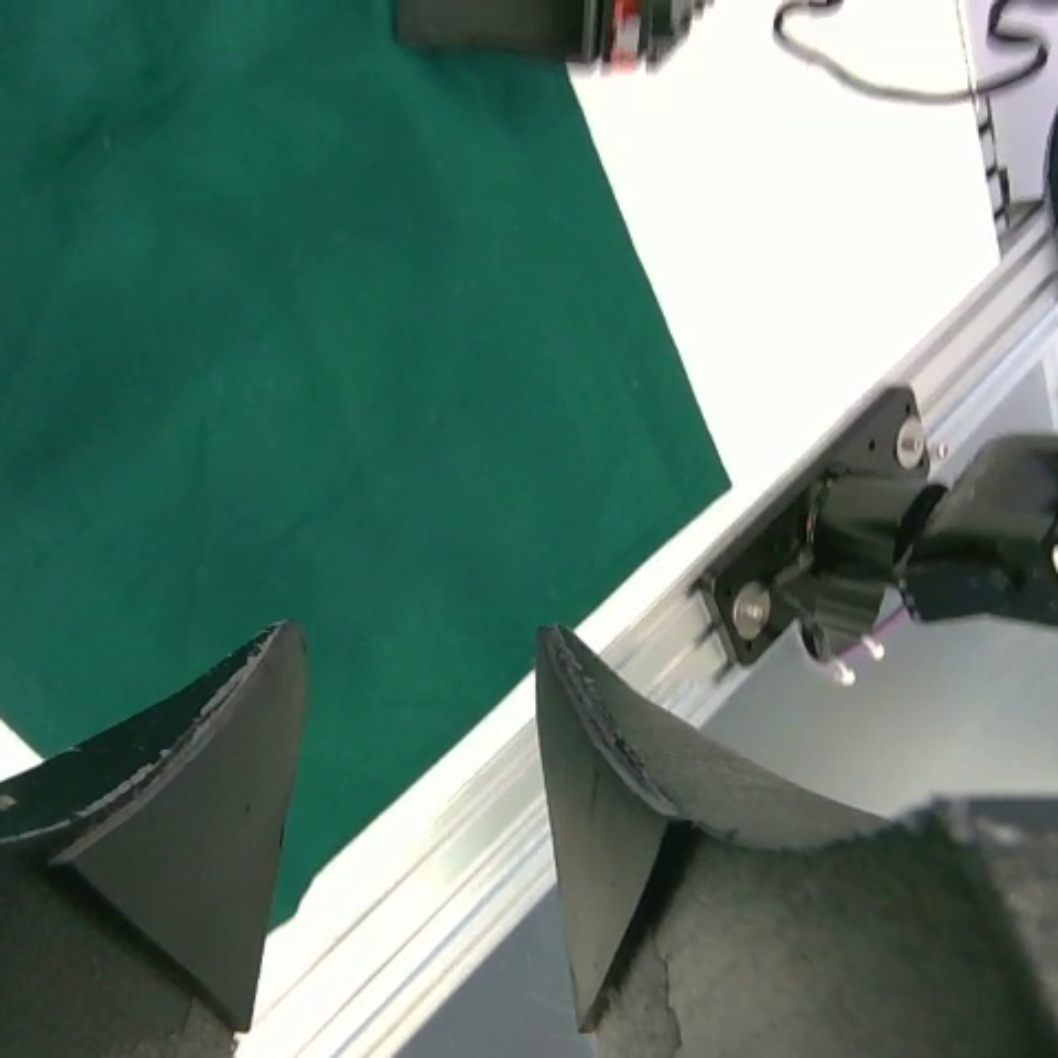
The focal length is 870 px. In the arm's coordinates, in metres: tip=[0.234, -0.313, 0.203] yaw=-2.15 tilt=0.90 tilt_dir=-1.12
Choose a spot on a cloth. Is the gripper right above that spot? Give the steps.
Cloth: pixel (184, 325)
Where the gripper would land: (158, 518)
Gap right in the image ≈ 0.010 m
Gap up in the image ≈ 0.066 m
Image right, in the arm's axes = (cos(yaw), sin(yaw)) = (cos(-2.15), sin(-2.15)) = (-0.547, -0.837)
Image up, in the arm's axes = (-sin(yaw), cos(yaw)) = (0.837, -0.547)
Move = gap right × image right + gap up × image up = 0.010 × (-0.547, -0.837) + 0.066 × (0.837, -0.547) = (0.050, -0.044) m
Target = tip + move = (0.234, -0.313) + (0.050, -0.044) = (0.284, -0.357) m
Length of the move = √(0.050² + (-0.044)²) = 0.067 m
Lined up (within 0.02 m)? 0.067 ≥ 0.02, so no
